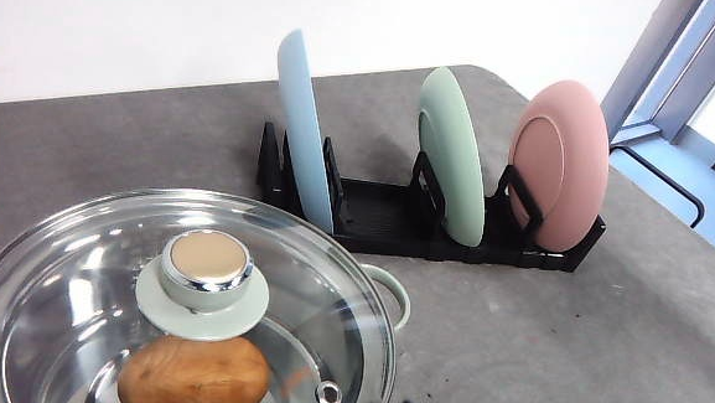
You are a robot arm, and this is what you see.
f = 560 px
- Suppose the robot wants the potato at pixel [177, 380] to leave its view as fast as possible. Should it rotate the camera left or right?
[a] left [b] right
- [b] right
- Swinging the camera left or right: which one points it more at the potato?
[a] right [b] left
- [b] left
